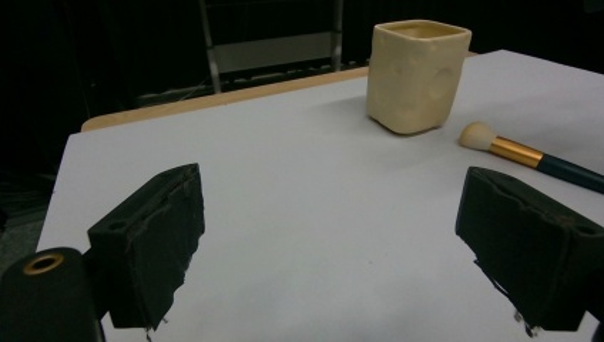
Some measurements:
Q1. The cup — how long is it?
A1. 14 centimetres

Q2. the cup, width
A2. 10 centimetres

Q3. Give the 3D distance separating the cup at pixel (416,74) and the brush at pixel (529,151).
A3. 14 centimetres

